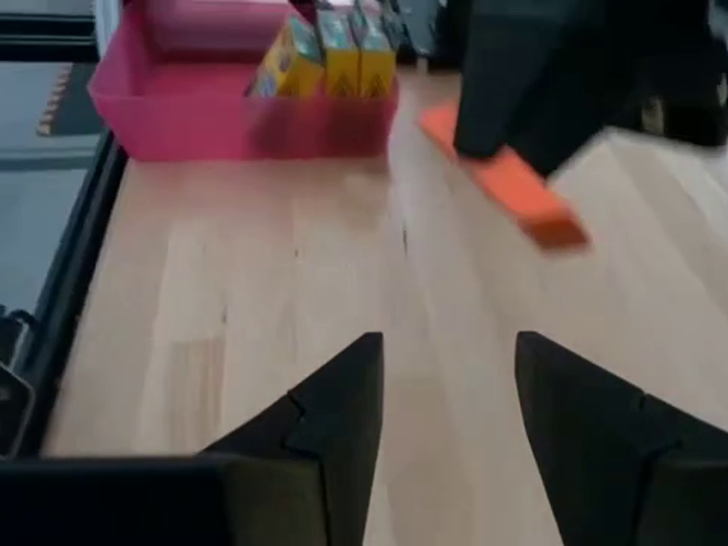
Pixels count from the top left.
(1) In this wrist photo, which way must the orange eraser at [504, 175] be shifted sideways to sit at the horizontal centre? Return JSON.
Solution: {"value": "left"}
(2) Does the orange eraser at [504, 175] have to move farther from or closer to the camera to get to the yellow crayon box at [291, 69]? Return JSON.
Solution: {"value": "farther"}
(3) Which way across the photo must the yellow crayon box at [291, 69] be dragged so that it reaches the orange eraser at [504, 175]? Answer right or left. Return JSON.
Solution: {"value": "right"}
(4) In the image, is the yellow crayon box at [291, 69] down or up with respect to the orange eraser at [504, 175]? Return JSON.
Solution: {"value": "up"}
